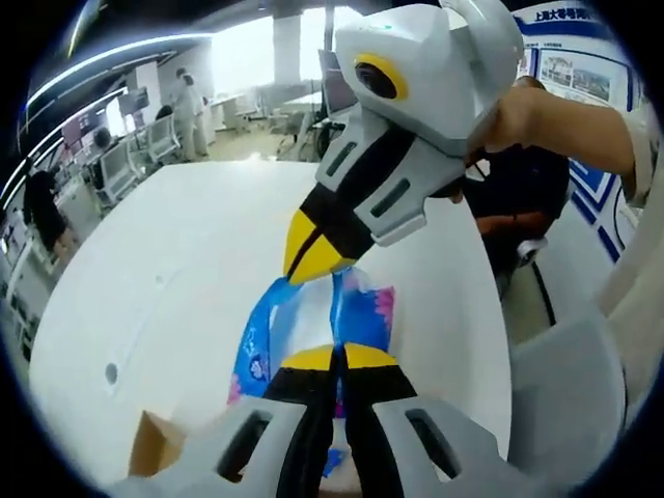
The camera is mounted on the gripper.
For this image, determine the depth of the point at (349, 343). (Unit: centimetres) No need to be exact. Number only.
11
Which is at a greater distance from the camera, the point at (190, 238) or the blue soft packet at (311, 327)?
point at (190, 238)
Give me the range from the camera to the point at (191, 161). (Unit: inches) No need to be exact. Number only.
105
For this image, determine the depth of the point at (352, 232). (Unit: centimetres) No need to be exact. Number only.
12
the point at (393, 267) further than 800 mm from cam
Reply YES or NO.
NO
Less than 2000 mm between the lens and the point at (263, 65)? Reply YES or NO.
NO
